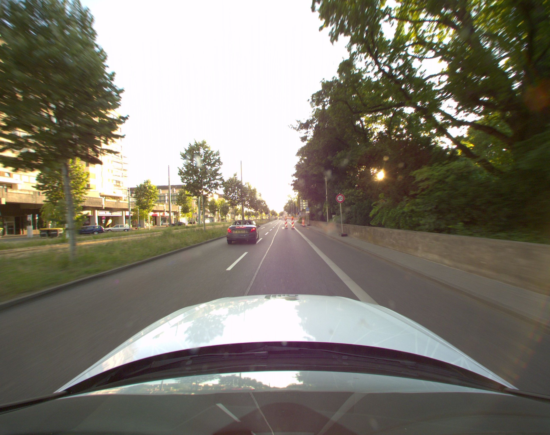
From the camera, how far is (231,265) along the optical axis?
21.6ft

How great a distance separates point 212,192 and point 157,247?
9004 mm

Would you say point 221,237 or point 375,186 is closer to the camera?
point 375,186

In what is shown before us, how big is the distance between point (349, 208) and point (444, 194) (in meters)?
9.59

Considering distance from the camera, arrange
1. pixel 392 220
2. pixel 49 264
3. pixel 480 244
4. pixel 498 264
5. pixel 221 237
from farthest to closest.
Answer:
pixel 221 237
pixel 392 220
pixel 49 264
pixel 480 244
pixel 498 264

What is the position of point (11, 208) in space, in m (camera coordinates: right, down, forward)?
(-43.08, -1.31, 33.22)

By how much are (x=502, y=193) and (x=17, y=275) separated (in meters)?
12.1

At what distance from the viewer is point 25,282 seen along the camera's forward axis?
431cm

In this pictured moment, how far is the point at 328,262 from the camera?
6.73 metres

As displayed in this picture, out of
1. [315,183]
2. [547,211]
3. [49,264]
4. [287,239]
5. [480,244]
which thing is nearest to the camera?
[480,244]

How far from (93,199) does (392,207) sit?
51.0 meters

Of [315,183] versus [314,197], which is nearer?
[315,183]

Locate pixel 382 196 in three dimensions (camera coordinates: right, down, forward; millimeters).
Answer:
(5114, -975, 10162)

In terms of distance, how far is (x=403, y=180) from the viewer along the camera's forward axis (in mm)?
8948

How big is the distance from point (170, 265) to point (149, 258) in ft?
4.07

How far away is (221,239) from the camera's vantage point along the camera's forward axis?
14.9m

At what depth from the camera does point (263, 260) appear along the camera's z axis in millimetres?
7299

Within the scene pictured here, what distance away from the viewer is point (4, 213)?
32358 mm

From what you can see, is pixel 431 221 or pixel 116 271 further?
pixel 431 221

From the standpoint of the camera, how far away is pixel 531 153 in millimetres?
3942

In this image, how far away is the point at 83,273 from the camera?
5.26m

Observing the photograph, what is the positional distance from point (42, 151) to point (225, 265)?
5.98m

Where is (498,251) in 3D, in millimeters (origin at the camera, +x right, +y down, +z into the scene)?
(4441, 698, 4161)
